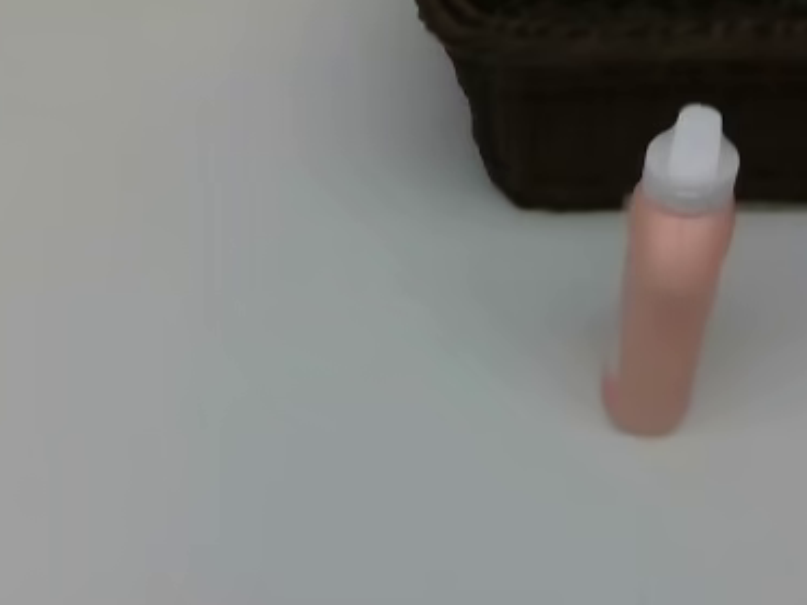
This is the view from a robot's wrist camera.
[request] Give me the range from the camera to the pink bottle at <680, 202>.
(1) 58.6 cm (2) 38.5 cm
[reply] 2
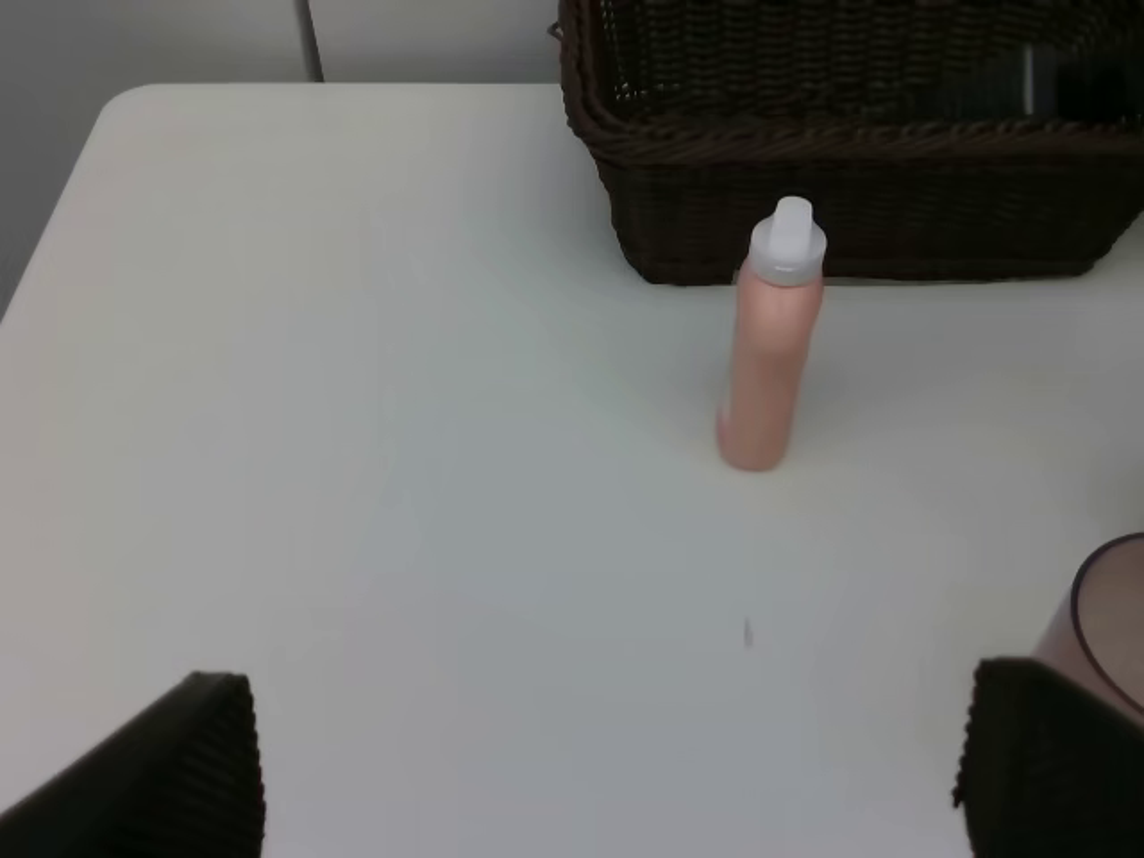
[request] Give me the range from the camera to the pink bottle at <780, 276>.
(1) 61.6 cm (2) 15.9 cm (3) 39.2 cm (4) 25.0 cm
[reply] 3
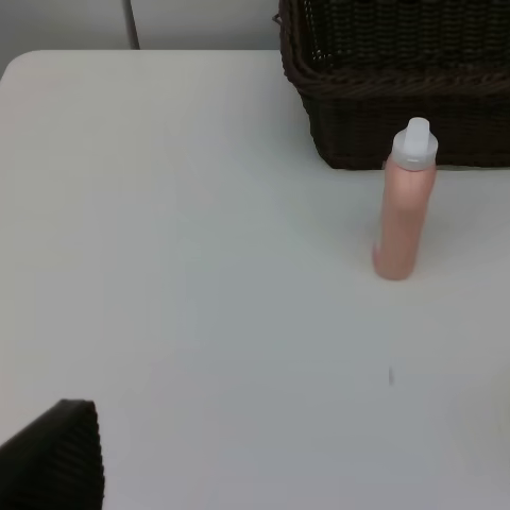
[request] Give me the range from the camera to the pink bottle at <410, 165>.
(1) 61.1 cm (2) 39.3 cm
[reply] 2
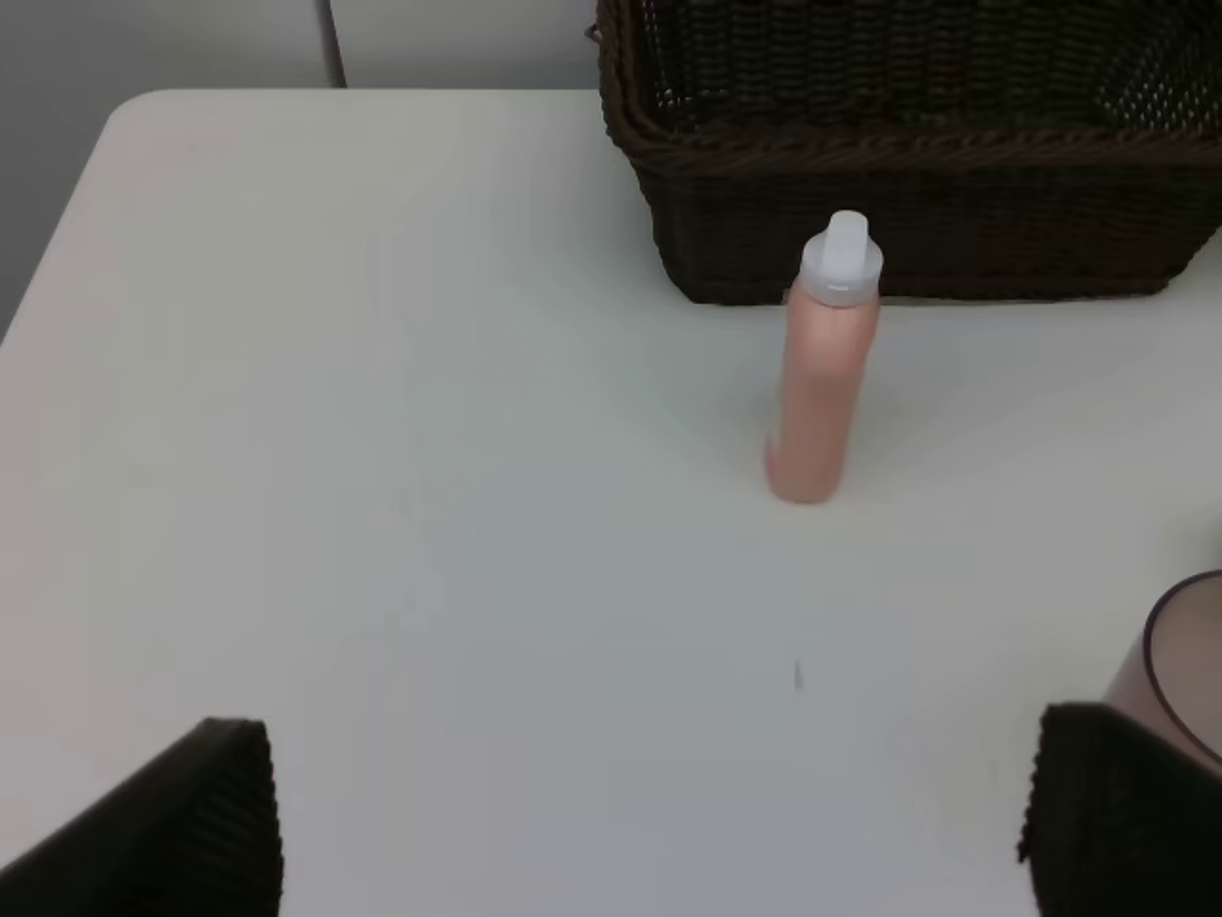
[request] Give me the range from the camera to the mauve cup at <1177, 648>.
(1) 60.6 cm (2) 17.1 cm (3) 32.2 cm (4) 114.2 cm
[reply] 3
